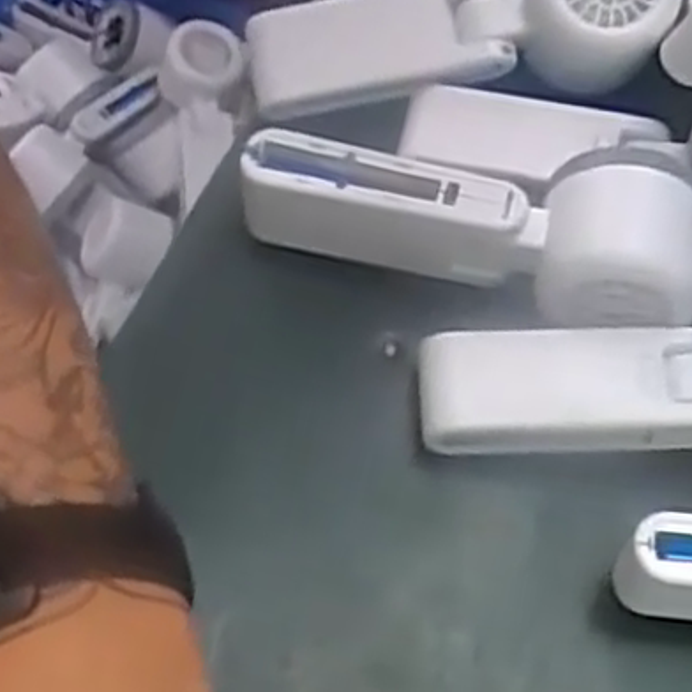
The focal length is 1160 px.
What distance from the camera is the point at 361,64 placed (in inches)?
17.97

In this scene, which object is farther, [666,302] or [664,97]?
[664,97]

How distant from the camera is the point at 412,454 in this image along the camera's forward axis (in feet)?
1.340

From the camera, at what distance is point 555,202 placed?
42.2cm

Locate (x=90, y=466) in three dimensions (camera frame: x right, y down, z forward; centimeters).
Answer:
(-6.4, 3.0, 29.3)

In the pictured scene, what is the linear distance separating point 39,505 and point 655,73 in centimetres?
28.8

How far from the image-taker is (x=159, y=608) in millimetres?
277

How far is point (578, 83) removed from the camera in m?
0.459

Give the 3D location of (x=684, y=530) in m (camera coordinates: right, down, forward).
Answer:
(0.106, 0.058, 0.363)

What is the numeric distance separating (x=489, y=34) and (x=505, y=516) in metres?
0.188

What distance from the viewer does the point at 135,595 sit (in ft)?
0.905

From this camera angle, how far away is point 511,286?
0.431m

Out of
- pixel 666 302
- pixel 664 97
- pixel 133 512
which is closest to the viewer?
pixel 133 512

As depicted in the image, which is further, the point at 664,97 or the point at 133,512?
the point at 664,97

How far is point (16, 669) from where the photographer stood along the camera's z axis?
0.836ft

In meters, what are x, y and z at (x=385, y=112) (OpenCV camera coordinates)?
(0.016, -0.093, 0.465)

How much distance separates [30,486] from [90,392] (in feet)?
0.132

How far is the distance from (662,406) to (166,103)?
0.530m

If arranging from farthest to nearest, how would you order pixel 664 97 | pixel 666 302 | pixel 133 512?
pixel 664 97, pixel 666 302, pixel 133 512

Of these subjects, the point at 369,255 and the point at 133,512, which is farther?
the point at 369,255

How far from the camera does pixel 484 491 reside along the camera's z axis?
0.401 m

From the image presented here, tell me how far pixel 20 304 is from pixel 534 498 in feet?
0.602
